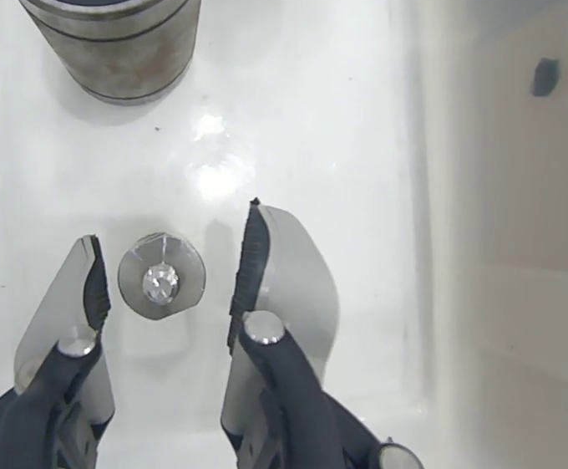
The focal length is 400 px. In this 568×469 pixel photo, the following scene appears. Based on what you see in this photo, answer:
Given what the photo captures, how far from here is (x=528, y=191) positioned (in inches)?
5.25

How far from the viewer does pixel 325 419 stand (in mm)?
74

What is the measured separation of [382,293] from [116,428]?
0.402 feet

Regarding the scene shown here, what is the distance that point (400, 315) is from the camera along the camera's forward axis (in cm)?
17.9

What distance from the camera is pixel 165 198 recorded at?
150mm

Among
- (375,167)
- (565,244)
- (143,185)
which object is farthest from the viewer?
(375,167)

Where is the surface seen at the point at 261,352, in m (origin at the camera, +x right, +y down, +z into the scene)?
(-0.005, 0.025, 0.085)

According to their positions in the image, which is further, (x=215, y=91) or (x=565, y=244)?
(x=215, y=91)

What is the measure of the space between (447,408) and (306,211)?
0.102 meters

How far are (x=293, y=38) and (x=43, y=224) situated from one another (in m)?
0.122

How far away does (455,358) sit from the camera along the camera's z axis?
175 mm

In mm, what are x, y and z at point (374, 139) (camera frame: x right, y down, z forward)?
(35, -38, 171)

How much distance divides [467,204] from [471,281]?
0.028 m

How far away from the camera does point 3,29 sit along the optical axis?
0.130 metres

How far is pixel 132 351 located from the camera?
0.493 feet

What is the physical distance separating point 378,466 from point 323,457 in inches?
0.45

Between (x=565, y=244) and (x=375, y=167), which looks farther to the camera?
(x=375, y=167)

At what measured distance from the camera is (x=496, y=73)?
0.140 meters

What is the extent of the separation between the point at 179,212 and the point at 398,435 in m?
0.134

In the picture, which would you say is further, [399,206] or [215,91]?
[399,206]

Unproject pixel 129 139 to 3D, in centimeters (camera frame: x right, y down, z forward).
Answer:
(-5.9, -3.7, 14.5)

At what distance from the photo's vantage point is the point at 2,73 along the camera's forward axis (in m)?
0.131

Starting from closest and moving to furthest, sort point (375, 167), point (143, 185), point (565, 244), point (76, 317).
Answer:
point (76, 317)
point (565, 244)
point (143, 185)
point (375, 167)
